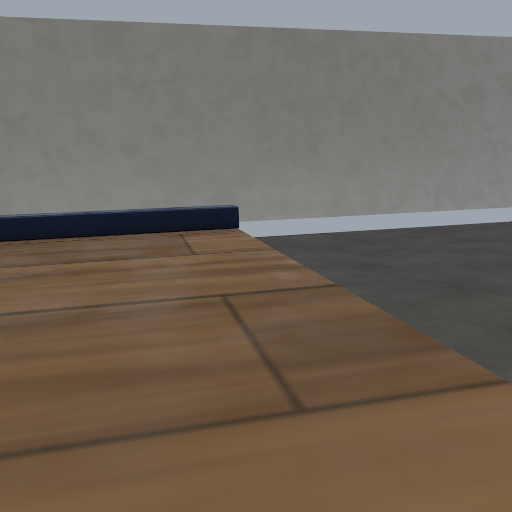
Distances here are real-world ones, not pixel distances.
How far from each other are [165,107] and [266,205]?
2338mm

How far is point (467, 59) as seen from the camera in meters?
8.928

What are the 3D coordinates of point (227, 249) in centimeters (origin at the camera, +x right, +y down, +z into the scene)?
(-2.4, -0.5, 40.3)

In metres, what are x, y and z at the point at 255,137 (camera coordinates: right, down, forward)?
(-0.009, -2.022, 8.248)

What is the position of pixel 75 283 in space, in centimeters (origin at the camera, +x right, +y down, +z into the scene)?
(-11.0, 1.7, 29.5)

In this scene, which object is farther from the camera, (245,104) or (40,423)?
(245,104)

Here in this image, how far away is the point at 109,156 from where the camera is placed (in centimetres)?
774.8

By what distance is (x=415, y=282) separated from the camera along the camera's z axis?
149.09 inches

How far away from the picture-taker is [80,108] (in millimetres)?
7530

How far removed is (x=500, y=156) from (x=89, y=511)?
10.691m

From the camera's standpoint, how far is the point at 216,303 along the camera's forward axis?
24.2 cm

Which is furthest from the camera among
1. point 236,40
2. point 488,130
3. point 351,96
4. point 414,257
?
point 488,130

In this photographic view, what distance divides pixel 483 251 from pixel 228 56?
16.961ft

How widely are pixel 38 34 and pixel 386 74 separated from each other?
5.744m

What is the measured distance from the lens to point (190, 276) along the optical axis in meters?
0.305

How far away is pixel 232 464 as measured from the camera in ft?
0.361

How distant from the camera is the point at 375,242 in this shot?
5788 millimetres

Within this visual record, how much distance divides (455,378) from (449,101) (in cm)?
994.9

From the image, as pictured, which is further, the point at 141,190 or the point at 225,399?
the point at 141,190

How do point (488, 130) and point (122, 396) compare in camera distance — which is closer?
point (122, 396)

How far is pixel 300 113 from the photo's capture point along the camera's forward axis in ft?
27.433

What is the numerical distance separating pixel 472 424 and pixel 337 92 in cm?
892.6

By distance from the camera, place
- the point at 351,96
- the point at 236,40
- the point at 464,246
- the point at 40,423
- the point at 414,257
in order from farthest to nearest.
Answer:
the point at 351,96 > the point at 236,40 > the point at 464,246 > the point at 414,257 > the point at 40,423
